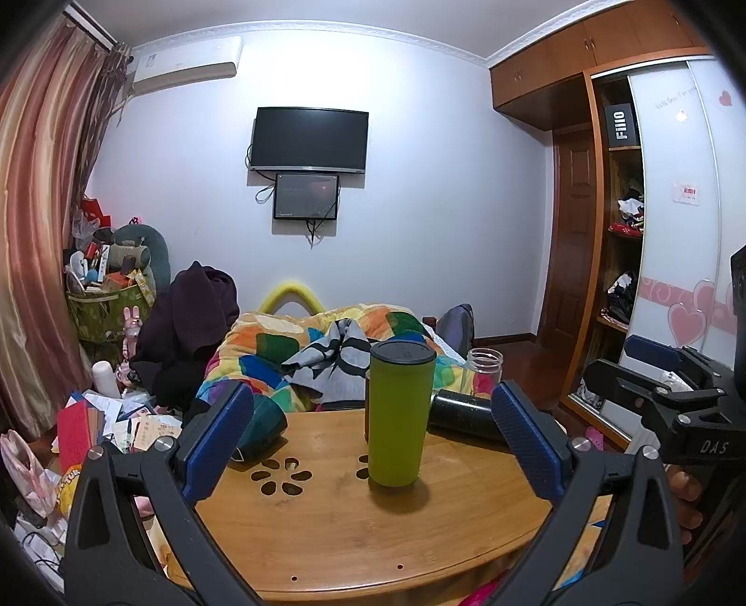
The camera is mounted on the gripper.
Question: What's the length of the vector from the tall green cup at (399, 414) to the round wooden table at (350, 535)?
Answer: 14.6 centimetres.

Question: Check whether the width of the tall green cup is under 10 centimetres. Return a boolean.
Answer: True

